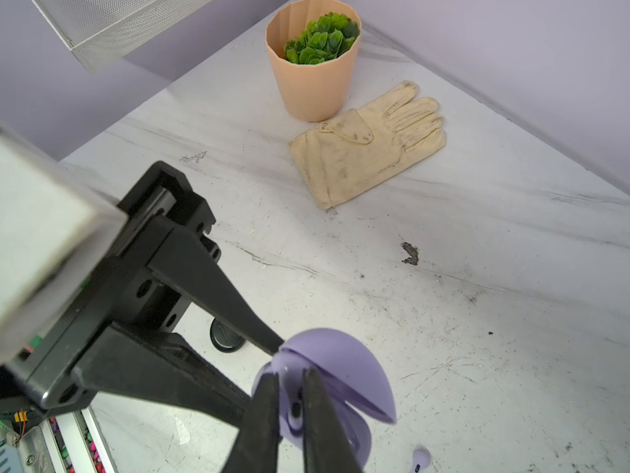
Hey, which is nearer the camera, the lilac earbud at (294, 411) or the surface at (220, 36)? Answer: the lilac earbud at (294, 411)
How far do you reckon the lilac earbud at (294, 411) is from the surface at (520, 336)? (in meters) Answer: 0.376 meters
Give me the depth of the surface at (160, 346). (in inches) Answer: 4.4 inches
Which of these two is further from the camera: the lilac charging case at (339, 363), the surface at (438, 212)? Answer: the surface at (438, 212)
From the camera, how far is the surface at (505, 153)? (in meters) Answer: 0.465 meters
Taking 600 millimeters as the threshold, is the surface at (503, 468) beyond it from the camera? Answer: no
